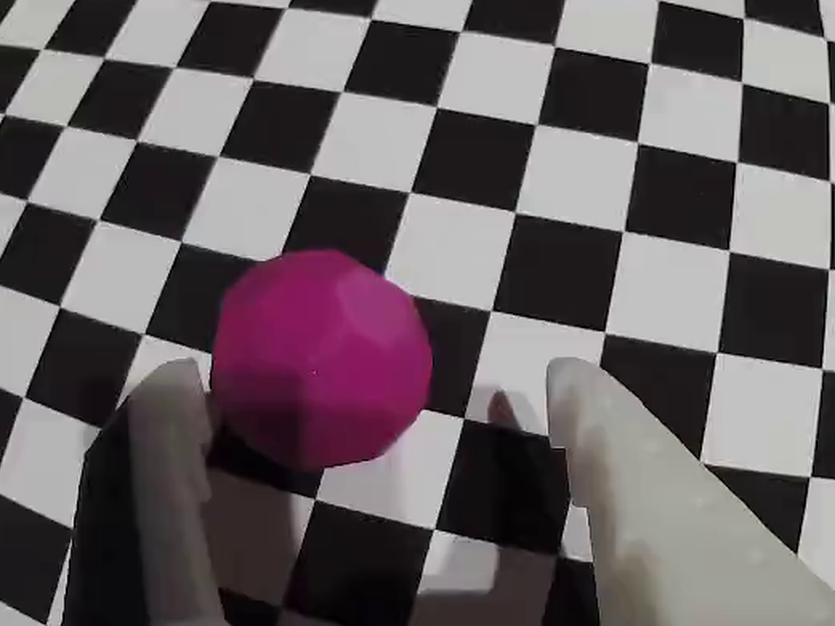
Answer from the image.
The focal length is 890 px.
The pink ball measures 3.2 cm across.
The picture puts the pink ball at a depth of 11.7 cm.
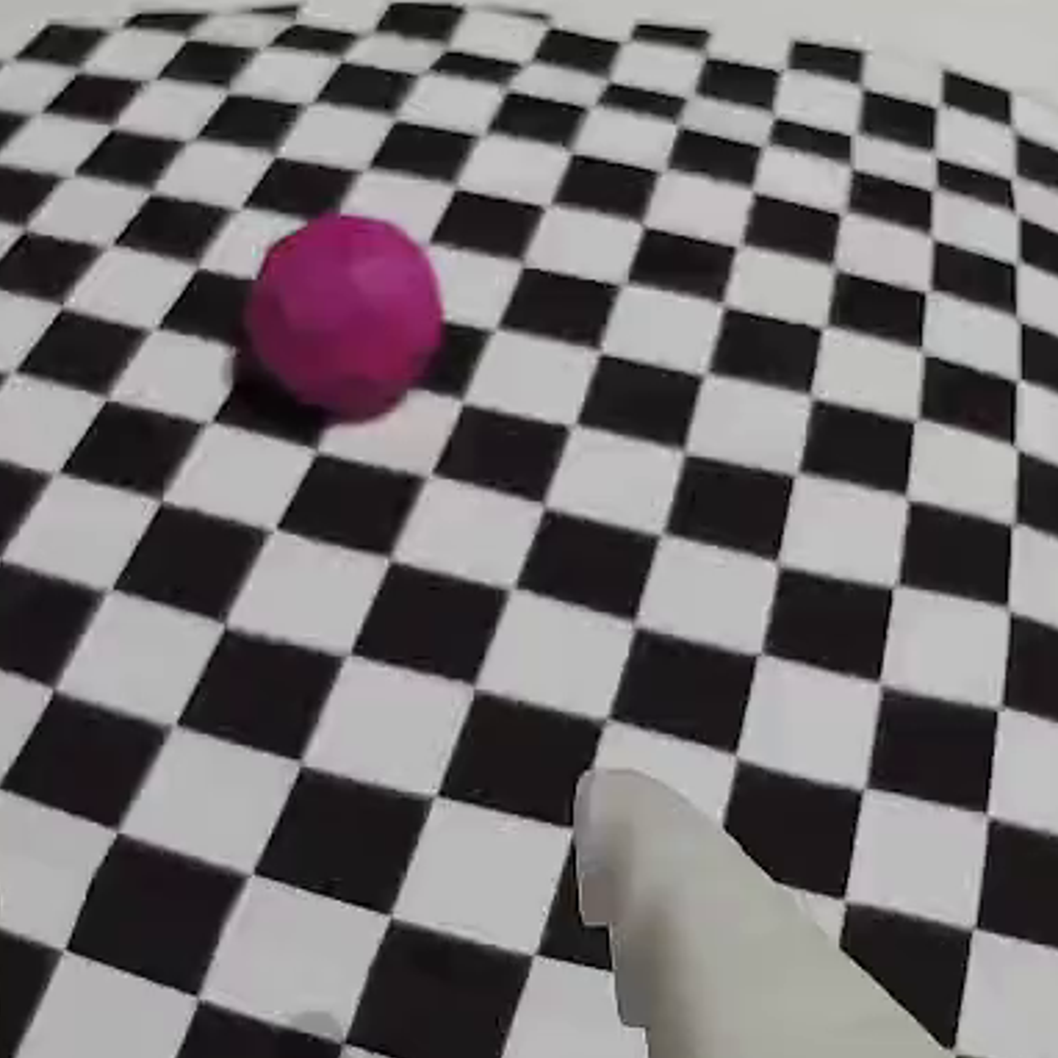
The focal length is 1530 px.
The picture puts the pink ball at a depth of 24.5 cm.
